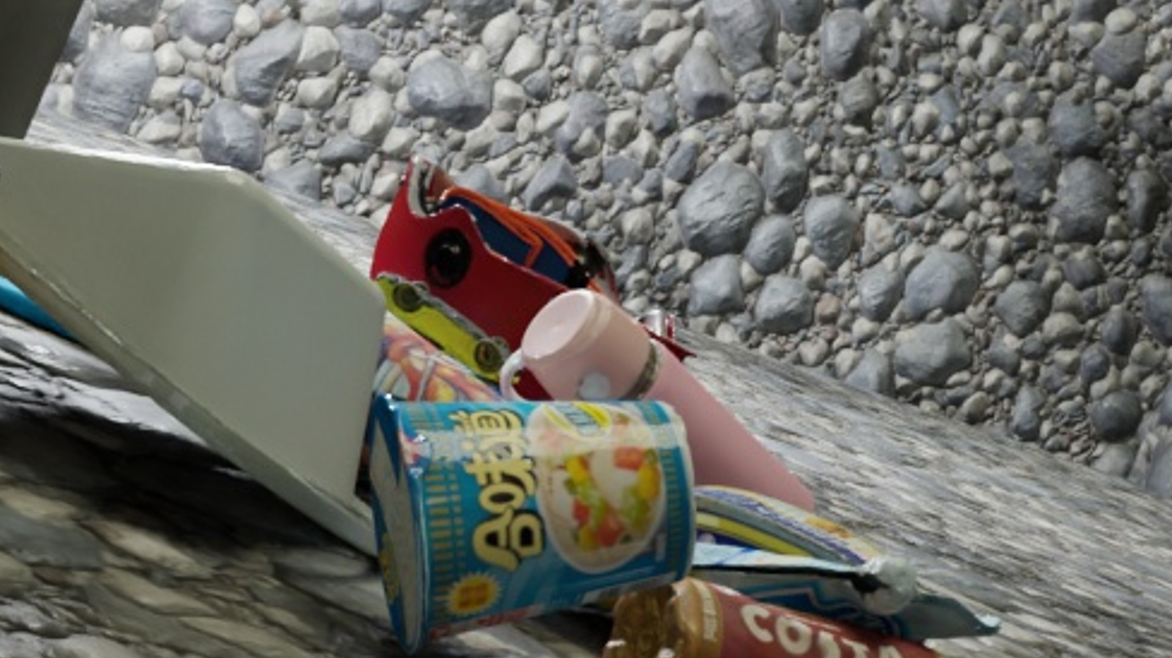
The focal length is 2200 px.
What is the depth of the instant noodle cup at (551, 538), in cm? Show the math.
Endpoints: (375, 523), (695, 523)
Actual span ≈ 12.0 cm
Span in pixels = 695 - 375 = 320 px
Depth = focal length * actual span / span in pixels = 2200 * 12.0 / 320 = 82.5 cm
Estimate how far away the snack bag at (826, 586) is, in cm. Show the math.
Endpoints: (697, 546), (997, 626)
Actual span ≈ 13.5 cm
Span in pixels = sqrt((997 - 697)^2 + (626 - 546)^2) = 310 px
Depth = focal length * actual span / span in pixels = 2200 * 13.5 / 310 = 95.8 cm
